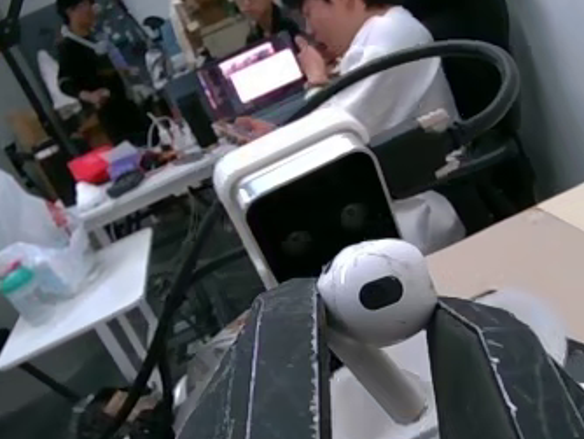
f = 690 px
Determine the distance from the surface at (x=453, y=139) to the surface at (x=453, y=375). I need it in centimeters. 14.6
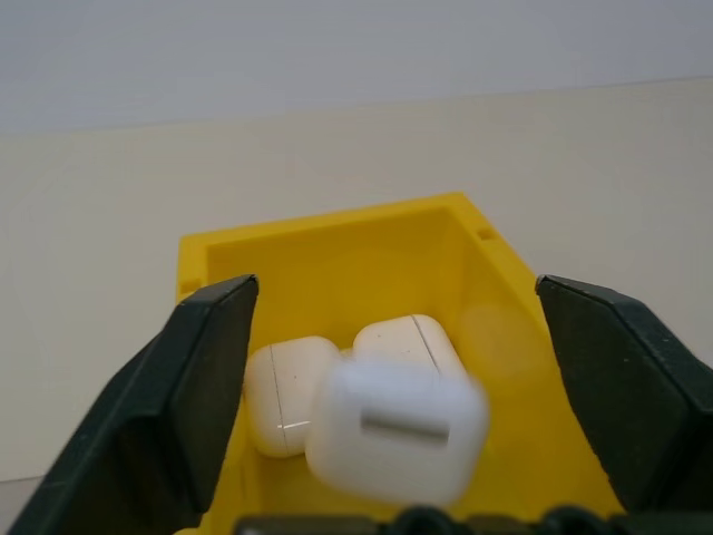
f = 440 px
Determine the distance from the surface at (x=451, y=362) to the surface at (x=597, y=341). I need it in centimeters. 9.7
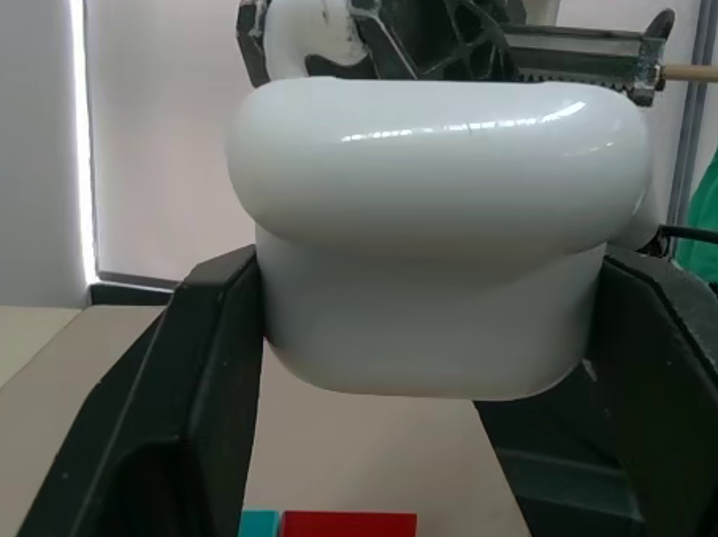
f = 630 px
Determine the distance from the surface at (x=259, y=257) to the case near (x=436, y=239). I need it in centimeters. 2.9
